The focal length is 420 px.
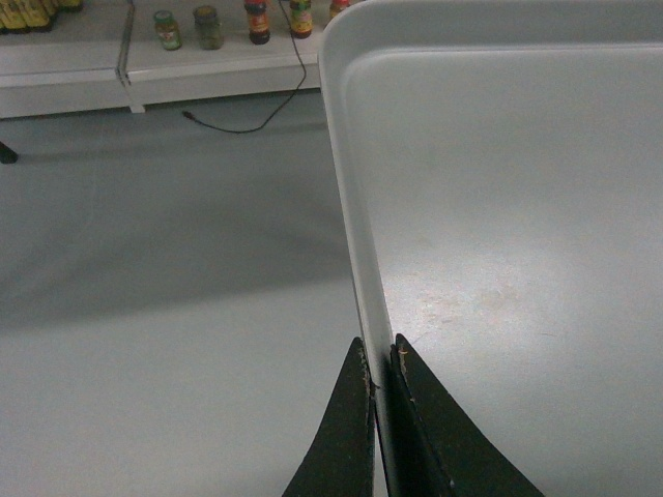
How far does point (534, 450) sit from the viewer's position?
0.096 m

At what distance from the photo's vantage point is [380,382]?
86 mm

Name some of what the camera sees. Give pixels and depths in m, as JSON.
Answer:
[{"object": "tray", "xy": [497, 207], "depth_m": 0.125}]

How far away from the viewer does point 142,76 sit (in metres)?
1.273

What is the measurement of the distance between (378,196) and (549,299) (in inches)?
2.17

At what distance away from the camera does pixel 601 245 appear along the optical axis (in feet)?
0.387

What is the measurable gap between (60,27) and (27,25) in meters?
0.086

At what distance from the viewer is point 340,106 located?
0.456 ft

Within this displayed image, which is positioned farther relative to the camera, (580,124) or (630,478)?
(580,124)

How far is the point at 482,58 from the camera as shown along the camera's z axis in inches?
6.22

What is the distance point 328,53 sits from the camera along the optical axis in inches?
5.45

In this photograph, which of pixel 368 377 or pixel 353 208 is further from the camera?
pixel 353 208

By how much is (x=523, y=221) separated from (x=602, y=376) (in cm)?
4.7

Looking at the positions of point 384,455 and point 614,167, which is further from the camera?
point 614,167

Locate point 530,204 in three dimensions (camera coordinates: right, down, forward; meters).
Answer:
(0.059, -0.015, 0.126)

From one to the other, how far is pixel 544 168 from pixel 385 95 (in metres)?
0.058

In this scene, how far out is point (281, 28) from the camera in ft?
4.555

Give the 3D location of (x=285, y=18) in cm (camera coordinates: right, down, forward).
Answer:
(-17.3, -80.9, 142.2)
